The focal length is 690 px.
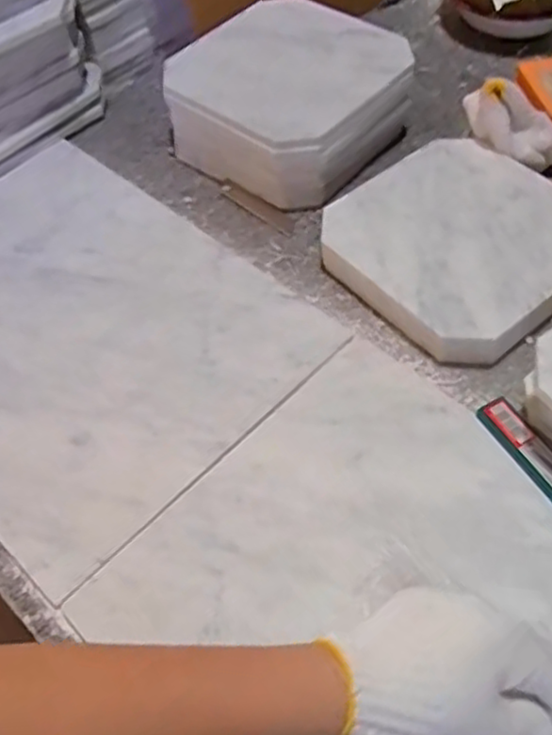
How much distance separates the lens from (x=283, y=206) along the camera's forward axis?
2.225ft

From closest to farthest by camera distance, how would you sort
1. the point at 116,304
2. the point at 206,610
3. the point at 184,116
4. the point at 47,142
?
the point at 206,610 → the point at 116,304 → the point at 184,116 → the point at 47,142

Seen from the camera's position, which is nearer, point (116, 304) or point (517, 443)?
point (517, 443)

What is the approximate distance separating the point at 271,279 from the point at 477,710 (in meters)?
0.392

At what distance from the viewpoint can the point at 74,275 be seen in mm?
638

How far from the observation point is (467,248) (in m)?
0.584

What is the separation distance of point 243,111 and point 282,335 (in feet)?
0.736

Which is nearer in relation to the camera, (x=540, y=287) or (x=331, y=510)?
(x=331, y=510)

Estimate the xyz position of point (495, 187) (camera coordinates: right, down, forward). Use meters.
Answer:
(0.199, -0.163, 0.625)

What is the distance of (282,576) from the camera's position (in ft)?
1.501

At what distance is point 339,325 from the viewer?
1.928 feet

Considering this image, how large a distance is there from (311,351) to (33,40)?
408 millimetres

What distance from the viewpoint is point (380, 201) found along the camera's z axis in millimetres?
628

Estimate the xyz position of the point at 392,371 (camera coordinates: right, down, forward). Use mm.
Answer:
(94, 3, 555)

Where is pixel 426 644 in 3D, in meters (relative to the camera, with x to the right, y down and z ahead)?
(0.077, 0.141, 0.350)

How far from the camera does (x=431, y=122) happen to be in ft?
2.483

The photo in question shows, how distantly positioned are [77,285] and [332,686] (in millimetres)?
435

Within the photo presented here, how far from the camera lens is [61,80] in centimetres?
73.3

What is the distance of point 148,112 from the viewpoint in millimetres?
783

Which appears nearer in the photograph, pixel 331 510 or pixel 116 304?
pixel 331 510

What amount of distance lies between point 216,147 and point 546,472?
42.5 cm

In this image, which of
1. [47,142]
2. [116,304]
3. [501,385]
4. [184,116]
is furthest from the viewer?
[47,142]

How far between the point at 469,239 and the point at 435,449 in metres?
0.198
